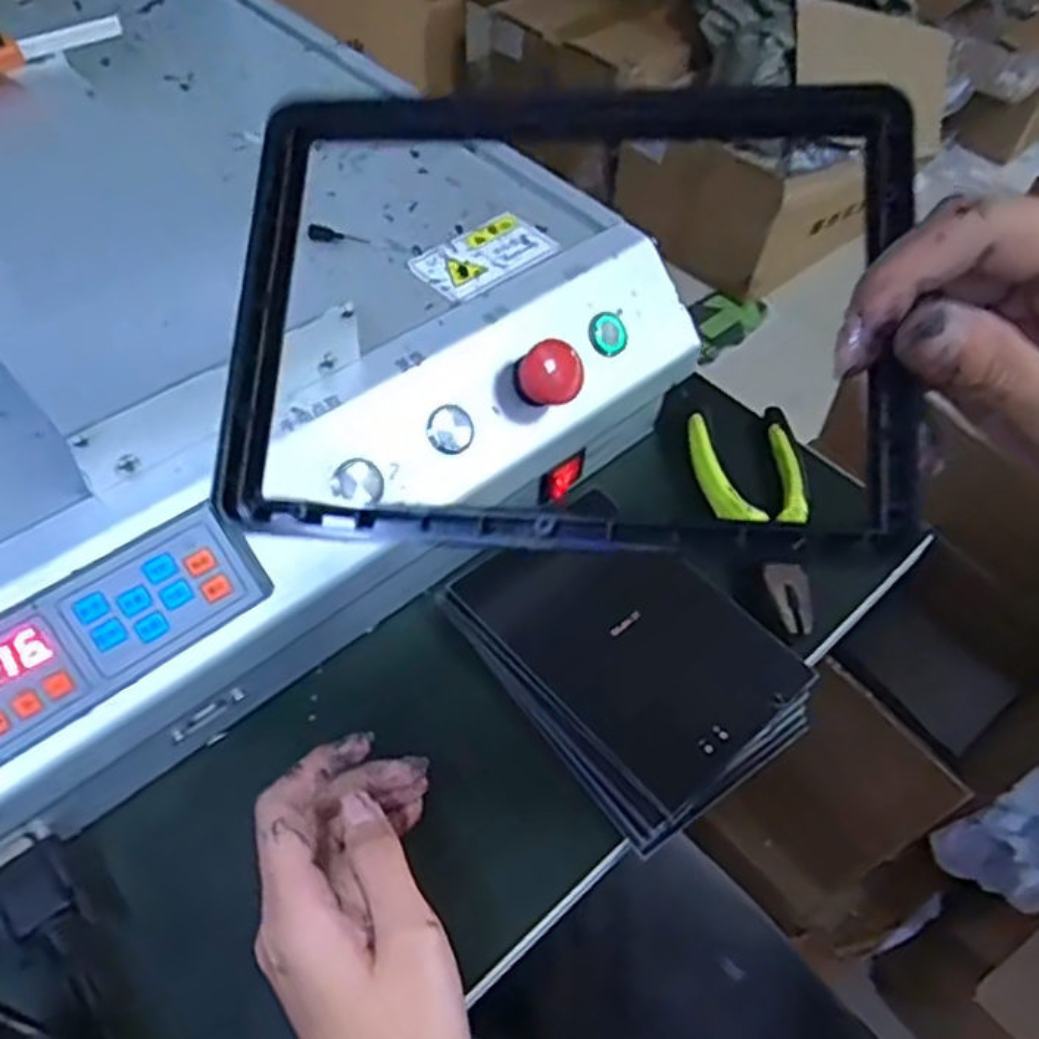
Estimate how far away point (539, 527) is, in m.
0.213
